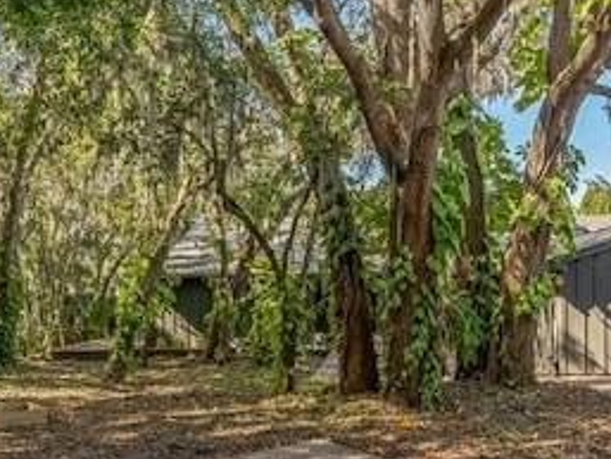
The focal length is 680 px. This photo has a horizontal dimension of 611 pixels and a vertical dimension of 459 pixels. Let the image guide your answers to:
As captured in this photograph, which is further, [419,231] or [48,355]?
[48,355]

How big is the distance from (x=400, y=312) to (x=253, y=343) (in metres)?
3.78

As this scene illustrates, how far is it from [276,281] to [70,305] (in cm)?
1090

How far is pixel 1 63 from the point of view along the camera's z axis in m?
11.7

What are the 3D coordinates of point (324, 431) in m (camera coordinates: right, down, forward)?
(0.22, 2.06, 6.71)

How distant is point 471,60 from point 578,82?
7.09ft

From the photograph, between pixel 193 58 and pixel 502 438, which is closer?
pixel 502 438

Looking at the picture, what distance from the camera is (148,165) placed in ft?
26.8

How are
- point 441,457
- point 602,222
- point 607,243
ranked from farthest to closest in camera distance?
point 602,222 → point 607,243 → point 441,457

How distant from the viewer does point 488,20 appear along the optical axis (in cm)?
680

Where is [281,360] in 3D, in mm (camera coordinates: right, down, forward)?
(-275, 1756, 8922)

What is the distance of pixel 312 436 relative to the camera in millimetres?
6582

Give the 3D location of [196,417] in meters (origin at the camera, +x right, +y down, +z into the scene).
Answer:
(-1.21, 2.17, 7.77)

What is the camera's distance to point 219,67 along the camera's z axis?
7.77 metres

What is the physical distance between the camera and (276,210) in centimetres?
924

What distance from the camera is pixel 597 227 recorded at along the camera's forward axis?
18.7 meters

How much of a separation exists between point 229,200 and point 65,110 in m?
3.11

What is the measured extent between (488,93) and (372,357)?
5496 millimetres

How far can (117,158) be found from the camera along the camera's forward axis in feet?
28.6

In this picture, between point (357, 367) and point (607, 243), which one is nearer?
point (357, 367)

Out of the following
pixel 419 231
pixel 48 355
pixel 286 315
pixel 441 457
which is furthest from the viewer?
pixel 48 355

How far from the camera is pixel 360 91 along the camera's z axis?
7.24 metres

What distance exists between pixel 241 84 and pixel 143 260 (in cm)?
358
